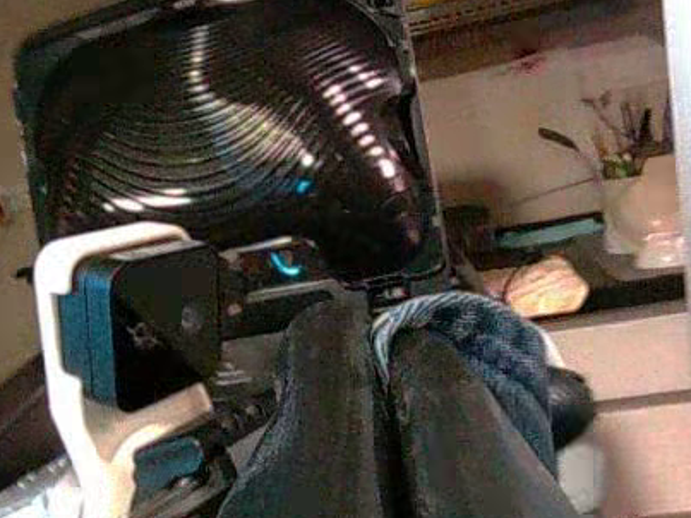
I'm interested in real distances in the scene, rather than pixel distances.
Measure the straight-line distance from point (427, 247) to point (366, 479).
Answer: 69.3 centimetres
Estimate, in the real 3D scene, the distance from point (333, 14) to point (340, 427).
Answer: 76.4 centimetres
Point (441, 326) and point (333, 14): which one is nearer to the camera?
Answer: Point (441, 326)
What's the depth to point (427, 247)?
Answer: 74.8 centimetres
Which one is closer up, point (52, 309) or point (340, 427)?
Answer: Point (340, 427)
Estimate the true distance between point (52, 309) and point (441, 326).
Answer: 11.9 centimetres
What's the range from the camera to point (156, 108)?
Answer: 78.4 centimetres
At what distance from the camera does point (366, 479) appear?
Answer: 6.1 centimetres
